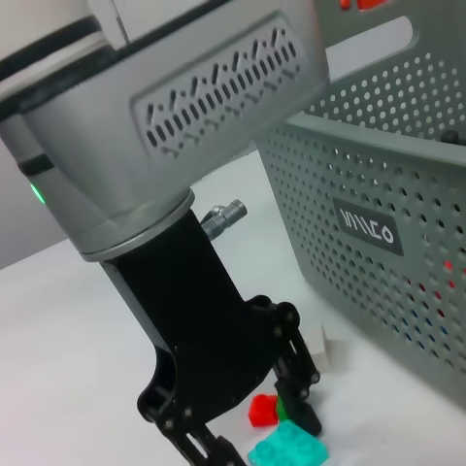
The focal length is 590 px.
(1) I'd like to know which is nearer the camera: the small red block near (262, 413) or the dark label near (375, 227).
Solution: The dark label is nearer the lens.
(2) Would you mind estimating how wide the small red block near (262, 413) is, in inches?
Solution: I'd put it at 0.6 inches.
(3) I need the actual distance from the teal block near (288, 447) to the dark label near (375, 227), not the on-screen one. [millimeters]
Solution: They're about 125 millimeters apart.
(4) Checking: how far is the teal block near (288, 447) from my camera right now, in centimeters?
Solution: Depth: 31.3 centimeters.
